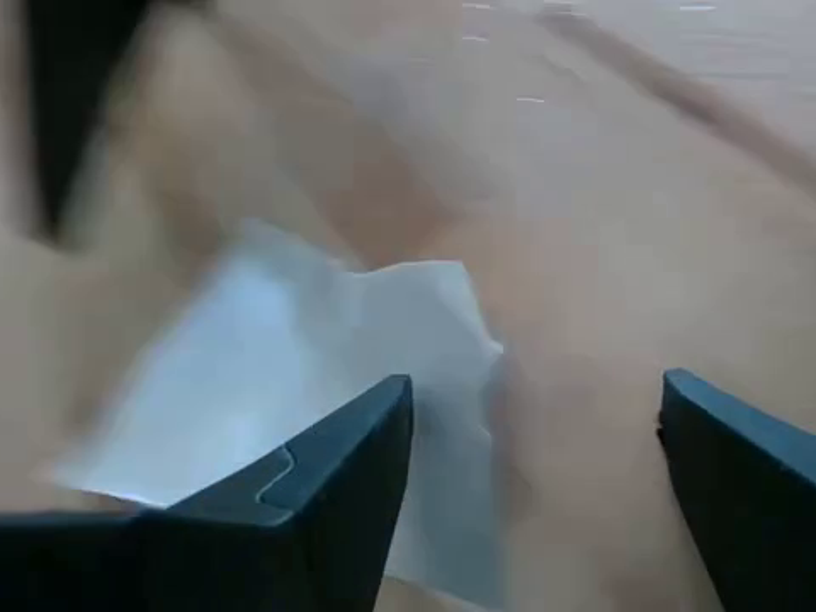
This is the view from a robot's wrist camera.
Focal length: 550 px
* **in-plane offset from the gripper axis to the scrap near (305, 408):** Left: 2.1 inches; down: 0.4 inches
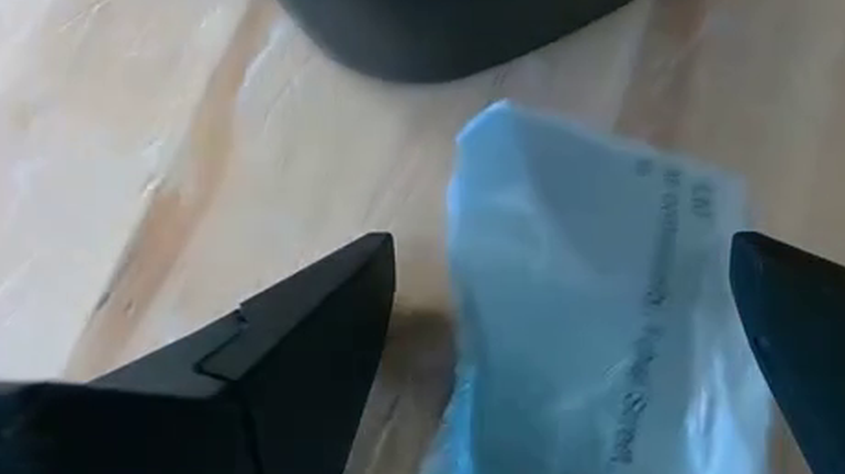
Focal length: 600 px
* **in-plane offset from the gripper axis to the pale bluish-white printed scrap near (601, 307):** Right: 0.3 inches; down: 0.4 inches
